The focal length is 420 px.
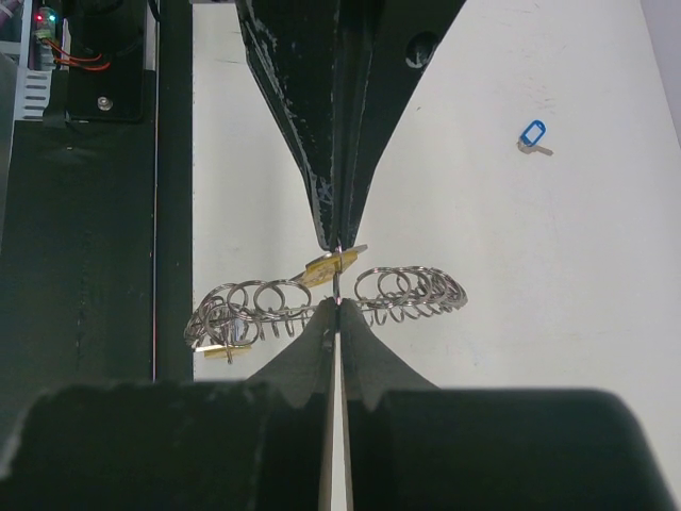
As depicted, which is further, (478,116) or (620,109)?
(620,109)

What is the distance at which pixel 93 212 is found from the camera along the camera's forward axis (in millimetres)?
400

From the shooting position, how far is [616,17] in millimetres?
657

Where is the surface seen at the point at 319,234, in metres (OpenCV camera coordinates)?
(-0.008, -0.010, 0.157)

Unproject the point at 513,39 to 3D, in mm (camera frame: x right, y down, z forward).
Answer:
(247, -318, 592)

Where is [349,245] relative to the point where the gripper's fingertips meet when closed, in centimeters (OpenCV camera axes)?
(0.4, -2.4, 1.1)

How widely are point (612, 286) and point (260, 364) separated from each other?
1.499ft

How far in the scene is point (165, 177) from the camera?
1.414 ft

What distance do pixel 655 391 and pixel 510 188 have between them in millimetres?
314

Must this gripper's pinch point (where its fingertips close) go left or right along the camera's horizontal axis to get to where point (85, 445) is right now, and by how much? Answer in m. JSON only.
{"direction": "left", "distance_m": 0.018}

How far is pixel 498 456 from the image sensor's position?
3.0 cm

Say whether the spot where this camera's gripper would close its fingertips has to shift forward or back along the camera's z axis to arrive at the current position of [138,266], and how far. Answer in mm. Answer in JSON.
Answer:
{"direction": "forward", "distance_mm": 251}

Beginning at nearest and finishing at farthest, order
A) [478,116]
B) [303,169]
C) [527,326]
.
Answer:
1. [303,169]
2. [527,326]
3. [478,116]

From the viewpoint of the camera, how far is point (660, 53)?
2.150 ft

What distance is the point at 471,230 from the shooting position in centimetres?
50.3

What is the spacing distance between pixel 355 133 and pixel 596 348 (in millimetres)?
520

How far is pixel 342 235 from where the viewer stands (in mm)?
154

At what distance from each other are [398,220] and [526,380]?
23.7 centimetres

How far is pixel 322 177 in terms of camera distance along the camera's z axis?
13.3 cm

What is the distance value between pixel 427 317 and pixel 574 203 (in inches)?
10.67

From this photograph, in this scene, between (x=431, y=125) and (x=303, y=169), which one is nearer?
(x=303, y=169)

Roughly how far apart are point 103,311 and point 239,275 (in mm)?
129

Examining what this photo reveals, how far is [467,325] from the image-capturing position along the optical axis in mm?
475

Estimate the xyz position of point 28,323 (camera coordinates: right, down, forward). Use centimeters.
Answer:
(-27.9, 5.5, 36.6)

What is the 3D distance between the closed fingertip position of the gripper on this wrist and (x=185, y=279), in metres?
0.31

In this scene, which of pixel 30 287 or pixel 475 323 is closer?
pixel 30 287

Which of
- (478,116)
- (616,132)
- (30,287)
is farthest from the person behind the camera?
(616,132)
